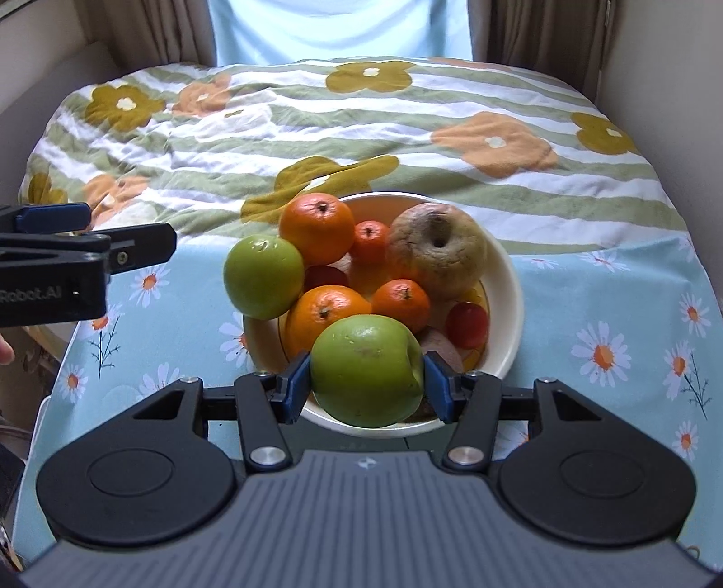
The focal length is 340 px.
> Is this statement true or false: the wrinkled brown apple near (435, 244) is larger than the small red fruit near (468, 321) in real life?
true
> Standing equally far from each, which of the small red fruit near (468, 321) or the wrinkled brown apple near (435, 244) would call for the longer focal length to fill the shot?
the small red fruit
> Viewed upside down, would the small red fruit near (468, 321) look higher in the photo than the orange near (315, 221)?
yes
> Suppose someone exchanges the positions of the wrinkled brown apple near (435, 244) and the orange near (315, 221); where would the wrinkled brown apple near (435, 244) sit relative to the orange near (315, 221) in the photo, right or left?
left
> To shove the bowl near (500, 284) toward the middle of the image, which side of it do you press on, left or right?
right
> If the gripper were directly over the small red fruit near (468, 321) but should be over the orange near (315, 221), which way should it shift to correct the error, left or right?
left
